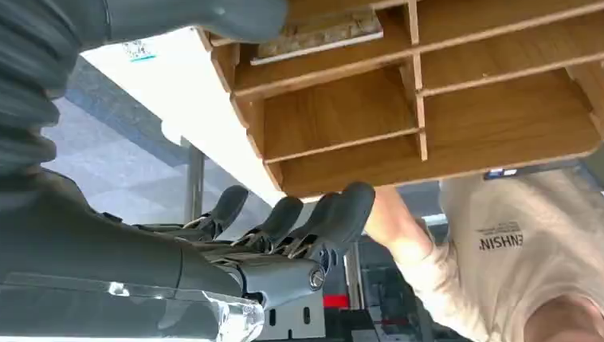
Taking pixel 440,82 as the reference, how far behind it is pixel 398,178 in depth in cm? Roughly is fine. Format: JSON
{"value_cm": 3}
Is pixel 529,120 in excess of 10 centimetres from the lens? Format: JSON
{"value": true}
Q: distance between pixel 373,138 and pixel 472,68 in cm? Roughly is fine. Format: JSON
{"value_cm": 7}
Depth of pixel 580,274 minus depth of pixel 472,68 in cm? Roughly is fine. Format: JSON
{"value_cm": 52}
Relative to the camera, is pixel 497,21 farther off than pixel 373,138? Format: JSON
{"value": false}
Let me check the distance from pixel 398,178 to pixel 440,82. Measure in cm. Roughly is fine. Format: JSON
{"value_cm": 7}
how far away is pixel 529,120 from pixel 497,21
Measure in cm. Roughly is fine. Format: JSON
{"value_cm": 8}
